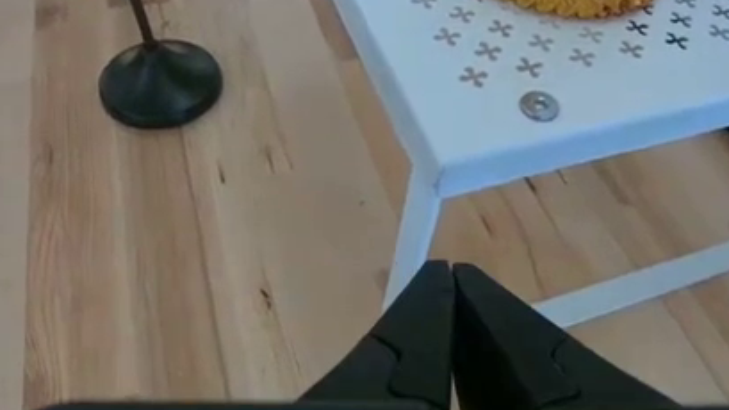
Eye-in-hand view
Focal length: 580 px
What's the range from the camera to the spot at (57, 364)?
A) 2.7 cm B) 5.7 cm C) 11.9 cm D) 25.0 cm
D

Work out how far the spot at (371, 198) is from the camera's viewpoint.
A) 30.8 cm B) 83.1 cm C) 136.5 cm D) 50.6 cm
A

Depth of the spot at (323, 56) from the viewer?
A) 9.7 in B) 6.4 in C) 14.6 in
C

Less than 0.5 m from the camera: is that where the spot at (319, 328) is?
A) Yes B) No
A

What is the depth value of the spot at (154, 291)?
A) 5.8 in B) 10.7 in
B

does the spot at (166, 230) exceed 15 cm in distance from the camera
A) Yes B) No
A

